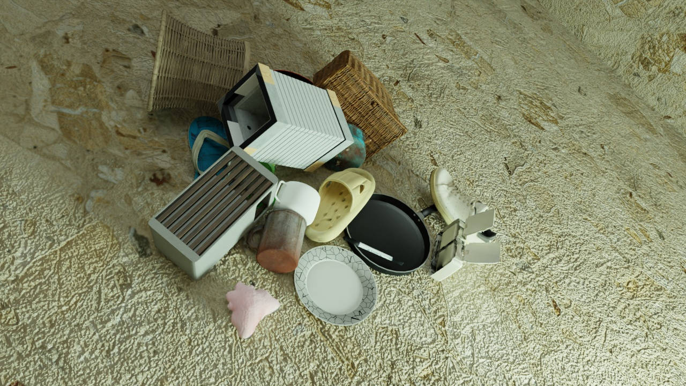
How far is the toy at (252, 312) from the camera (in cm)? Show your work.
Opposite edges: (239, 337), (277, 299)
Physical size across the view ~ 10.0 cm
Apparent size = sqrt((277 - 239)**2 + (337 - 299)**2) = 54 px
Focal length ~ 490 px
Distance from the camera = focal length * physical size / apparent size = 490 * 10.0 / 54 = 90.7 cm
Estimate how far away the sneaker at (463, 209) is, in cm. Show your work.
Opposite edges: (429, 180), (494, 238)
Physical size across the view ~ 22.2 cm
Apparent size = sqrt((494 - 429)**2 + (238 - 180)**2) = 87 px
Distance from the camera = focal length * physical size / apparent size = 490 * 22.2 / 87 = 125.0 cm
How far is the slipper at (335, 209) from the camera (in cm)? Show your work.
Opposite edges: (363, 169), (308, 237)
Physical size across the view ~ 20.7 cm
Apparent size = sqrt((363 - 308)**2 + (237 - 169)**2) = 87 px
Distance from the camera = focal length * physical size / apparent size = 490 * 20.7 / 87 = 116.6 cm
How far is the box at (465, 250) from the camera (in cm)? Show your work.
Opposite edges: (431, 266), (500, 244)
Physical size across the view ~ 17.2 cm
Apparent size = sqrt((500 - 431)**2 + (266 - 244)**2) = 72 px
Distance from the camera = focal length * physical size / apparent size = 490 * 17.2 / 72 = 117.1 cm
